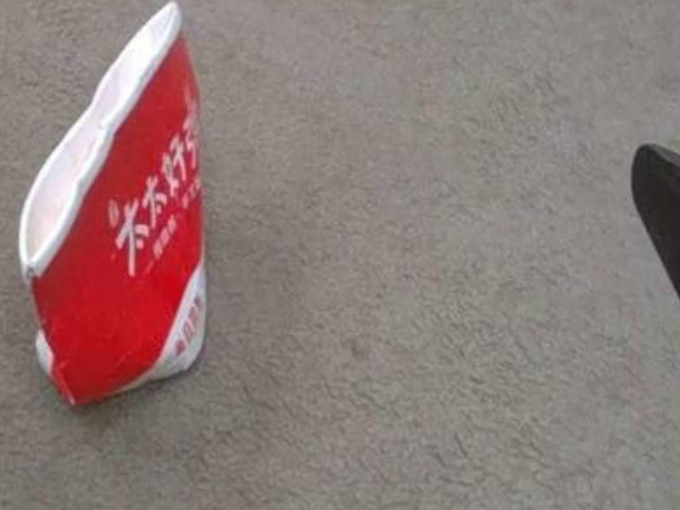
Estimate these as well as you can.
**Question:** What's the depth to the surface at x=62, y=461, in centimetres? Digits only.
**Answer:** 36.3

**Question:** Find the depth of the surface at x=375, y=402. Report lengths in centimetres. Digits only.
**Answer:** 43.9

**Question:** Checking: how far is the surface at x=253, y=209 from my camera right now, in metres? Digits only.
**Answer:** 0.488

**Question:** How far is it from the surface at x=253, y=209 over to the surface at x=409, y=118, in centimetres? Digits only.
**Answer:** 14.0

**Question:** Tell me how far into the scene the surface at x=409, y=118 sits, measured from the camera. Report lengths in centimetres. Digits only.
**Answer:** 57.9

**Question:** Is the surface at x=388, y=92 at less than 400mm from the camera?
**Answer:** no

